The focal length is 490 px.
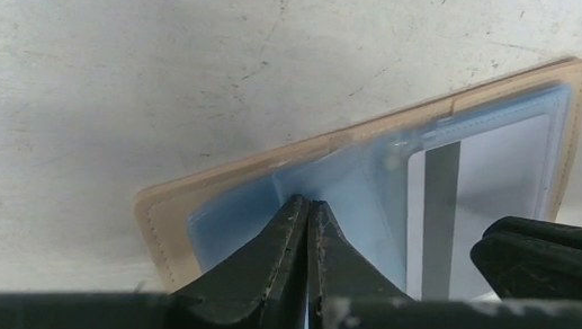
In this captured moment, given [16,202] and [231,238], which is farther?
[231,238]

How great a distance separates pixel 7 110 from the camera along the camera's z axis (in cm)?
11.3

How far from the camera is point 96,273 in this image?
145 mm

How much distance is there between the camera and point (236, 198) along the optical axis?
5.78 inches

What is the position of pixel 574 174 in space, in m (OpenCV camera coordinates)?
(0.124, 0.004, 0.204)

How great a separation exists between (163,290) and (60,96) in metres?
0.07

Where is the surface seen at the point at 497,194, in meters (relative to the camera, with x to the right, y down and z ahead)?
(0.080, 0.012, 0.185)

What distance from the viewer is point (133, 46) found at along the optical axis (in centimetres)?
11.5

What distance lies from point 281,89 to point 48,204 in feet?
0.22

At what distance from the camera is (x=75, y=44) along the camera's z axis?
0.11m

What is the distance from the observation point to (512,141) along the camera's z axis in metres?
0.17

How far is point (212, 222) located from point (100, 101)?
4.8 centimetres

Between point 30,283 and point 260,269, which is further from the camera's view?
point 30,283

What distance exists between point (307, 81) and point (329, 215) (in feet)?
0.12

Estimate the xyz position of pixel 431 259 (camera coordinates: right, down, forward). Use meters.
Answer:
(0.056, 0.038, 0.190)

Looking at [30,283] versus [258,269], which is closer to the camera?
[258,269]

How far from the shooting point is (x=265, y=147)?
142 mm

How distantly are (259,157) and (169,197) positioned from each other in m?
0.03

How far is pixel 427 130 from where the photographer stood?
0.518 feet

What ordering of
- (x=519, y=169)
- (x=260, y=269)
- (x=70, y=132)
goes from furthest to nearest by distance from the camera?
(x=519, y=169) → (x=70, y=132) → (x=260, y=269)

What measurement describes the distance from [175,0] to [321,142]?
5.8 cm

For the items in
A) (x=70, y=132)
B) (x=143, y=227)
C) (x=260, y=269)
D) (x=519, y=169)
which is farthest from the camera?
(x=519, y=169)

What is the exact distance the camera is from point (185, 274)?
0.16 meters
